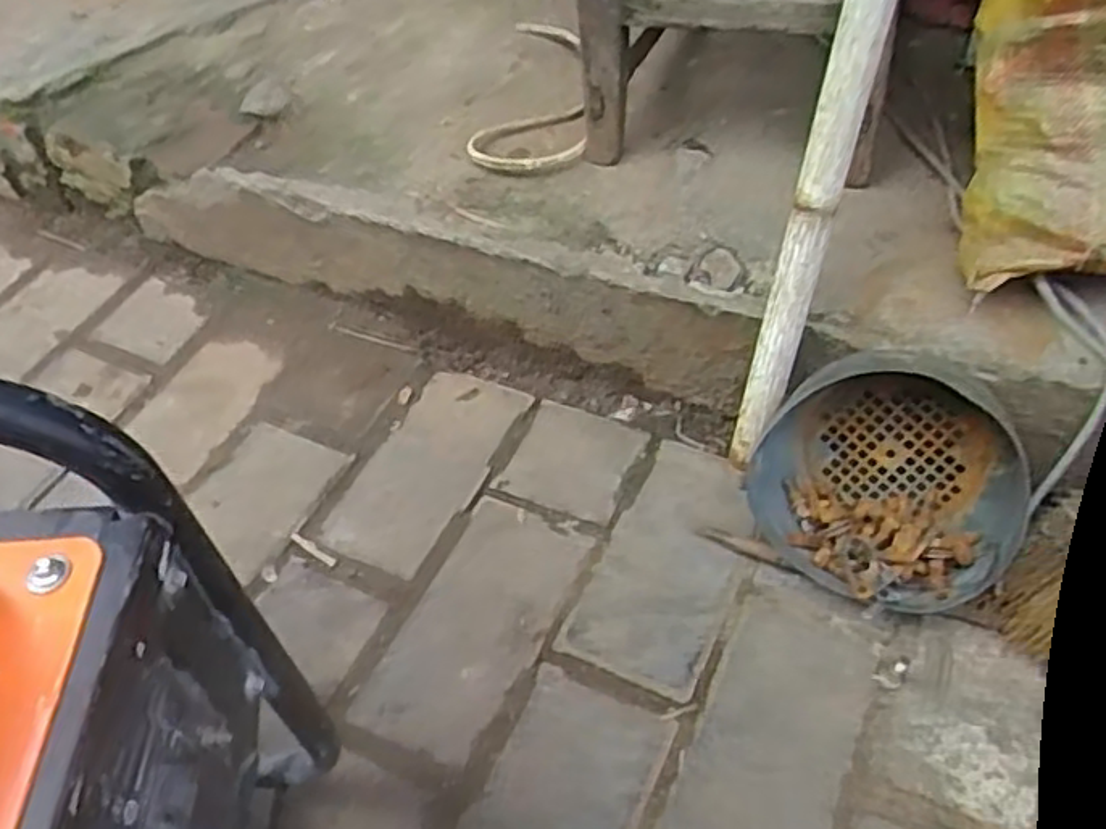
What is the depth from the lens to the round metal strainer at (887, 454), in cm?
73.4
